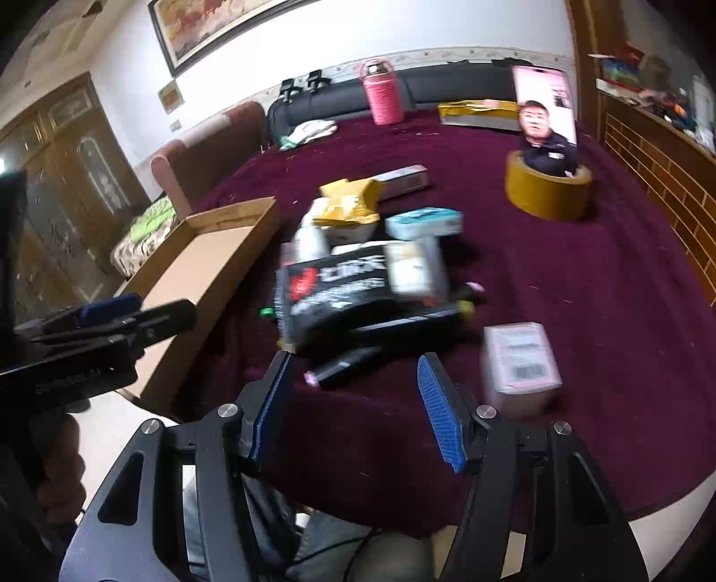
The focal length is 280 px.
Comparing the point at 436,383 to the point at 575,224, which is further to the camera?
the point at 575,224

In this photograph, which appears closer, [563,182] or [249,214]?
[563,182]

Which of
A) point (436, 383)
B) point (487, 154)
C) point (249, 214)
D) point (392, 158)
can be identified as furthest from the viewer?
point (392, 158)

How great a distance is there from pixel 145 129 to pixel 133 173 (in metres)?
0.771

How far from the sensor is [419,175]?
0.321 meters

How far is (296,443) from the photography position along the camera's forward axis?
139 mm

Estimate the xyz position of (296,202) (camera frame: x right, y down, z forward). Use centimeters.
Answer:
(-9.4, -14.4, 42.1)

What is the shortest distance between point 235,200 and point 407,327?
1.696 ft

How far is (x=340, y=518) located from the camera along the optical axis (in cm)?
10.3

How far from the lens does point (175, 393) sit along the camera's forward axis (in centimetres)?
18.1

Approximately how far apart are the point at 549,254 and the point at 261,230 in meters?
0.313

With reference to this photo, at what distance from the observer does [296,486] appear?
0.119 meters

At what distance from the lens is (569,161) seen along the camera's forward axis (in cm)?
19.9

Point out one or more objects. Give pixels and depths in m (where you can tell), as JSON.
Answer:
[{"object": "small white box", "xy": [522, 363]}, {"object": "gold box", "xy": [479, 112]}, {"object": "upright phone", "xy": [544, 103], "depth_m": 0.193}, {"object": "pink bottle", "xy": [381, 92], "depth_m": 0.547}, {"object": "white cloth", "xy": [309, 132]}, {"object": "yellow packet", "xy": [349, 202]}]

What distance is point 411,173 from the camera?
318mm

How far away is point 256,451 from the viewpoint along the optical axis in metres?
0.061

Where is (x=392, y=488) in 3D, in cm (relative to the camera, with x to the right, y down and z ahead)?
(1.8, 9.6, 11.0)

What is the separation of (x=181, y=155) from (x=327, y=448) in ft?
4.792
